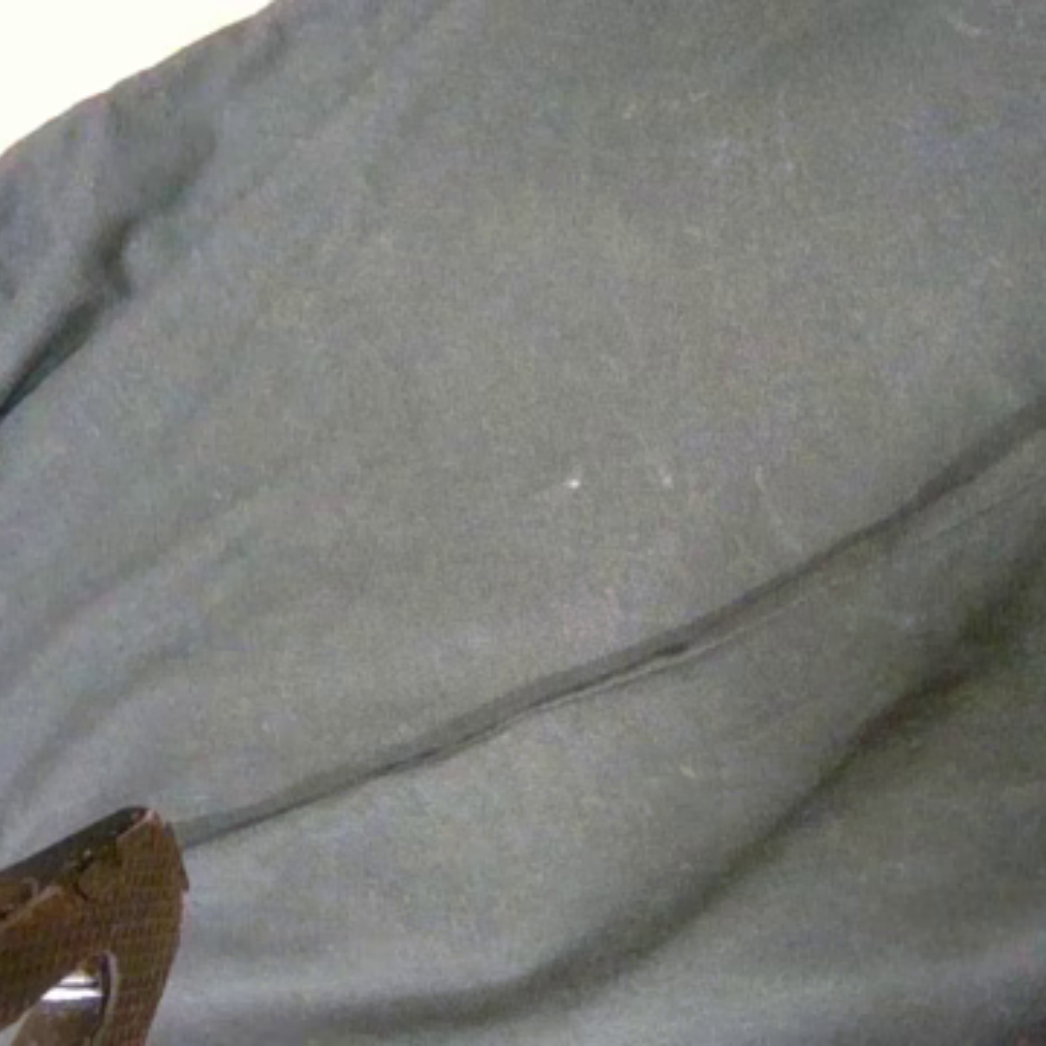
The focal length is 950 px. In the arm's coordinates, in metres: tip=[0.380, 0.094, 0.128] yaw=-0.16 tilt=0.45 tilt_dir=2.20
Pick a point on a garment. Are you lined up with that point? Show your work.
Garment: at (573, 460)
Where the gripper would land: (810, 607)
Offset right in the image: about -0.061 m
Offset up in the image: about 0.033 m
Image right, in the arm's axes = (cos(yaw), sin(yaw)) = (cos(-0.16), sin(-0.16)) = (0.987, -0.159)
Image up, in the arm's axes = (-sin(yaw), cos(yaw)) = (0.159, 0.987)
Move = offset right * image right + offset up * image up = -0.061 * (0.987, -0.159) + 0.033 * (0.159, 0.987) = (-0.055, 0.042) m
Goal = tip + move = (0.380, 0.094) + (-0.055, 0.042) = (0.325, 0.136) m
Length of the move = sqrt((-0.055)^2 + 0.042^2) = 0.069 m
Lined up (within 0.02 m)? 0.069 >= 0.02, so no
